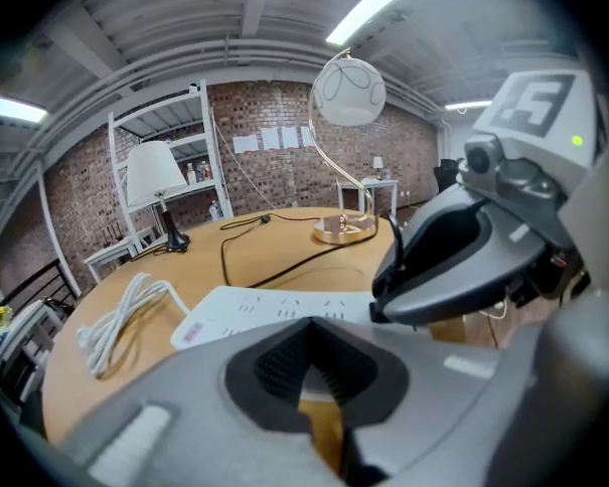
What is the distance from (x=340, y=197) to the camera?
7.234ft

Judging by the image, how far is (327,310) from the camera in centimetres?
12.0

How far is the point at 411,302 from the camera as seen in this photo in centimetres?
6.9

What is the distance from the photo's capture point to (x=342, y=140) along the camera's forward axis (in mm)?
1972

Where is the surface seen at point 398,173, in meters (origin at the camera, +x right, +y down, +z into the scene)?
(1.914, -1.433, 2.646)

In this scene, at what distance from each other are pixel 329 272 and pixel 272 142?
6.441 feet

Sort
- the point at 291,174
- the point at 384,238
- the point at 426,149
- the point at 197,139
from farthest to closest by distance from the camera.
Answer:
the point at 426,149 > the point at 291,174 > the point at 197,139 > the point at 384,238

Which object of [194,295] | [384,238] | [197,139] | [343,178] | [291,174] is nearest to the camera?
[194,295]

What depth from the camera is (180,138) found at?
47.04 inches

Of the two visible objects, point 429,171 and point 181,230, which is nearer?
point 181,230

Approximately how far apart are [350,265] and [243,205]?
181.3 centimetres

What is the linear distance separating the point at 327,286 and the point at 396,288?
0.108 meters

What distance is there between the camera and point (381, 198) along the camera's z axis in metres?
2.638

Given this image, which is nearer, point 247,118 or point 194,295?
point 194,295

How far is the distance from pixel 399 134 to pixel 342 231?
11.467 feet

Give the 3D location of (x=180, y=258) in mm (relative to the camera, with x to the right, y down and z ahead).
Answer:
(-337, 39, 341)

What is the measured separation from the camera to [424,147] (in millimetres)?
2769

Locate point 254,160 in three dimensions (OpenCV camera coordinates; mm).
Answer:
(-600, -1000, 1625)

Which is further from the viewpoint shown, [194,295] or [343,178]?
[343,178]

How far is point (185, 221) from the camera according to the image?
5.021ft

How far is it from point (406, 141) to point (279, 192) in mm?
2945

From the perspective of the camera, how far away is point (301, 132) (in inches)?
67.55

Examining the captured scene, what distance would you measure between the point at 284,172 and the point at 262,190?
371 millimetres
